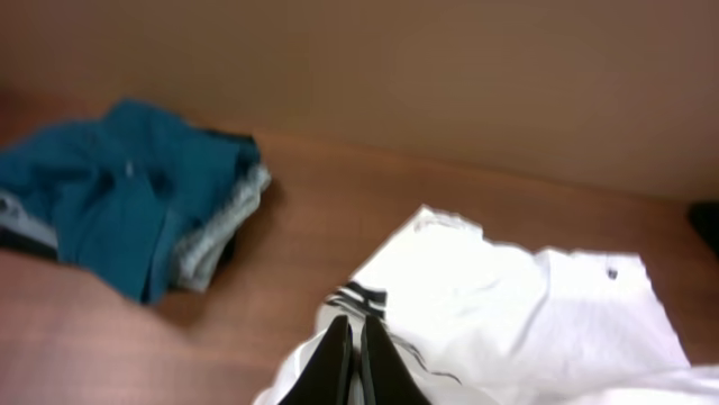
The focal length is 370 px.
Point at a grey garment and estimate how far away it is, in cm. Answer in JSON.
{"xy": [200, 245], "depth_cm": 41.5}
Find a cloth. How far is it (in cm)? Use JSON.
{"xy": [522, 327], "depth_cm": 51.4}
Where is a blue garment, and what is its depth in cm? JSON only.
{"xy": [126, 178], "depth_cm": 40.0}
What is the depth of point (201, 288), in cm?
44.1
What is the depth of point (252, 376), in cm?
41.9
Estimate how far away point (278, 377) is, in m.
0.422
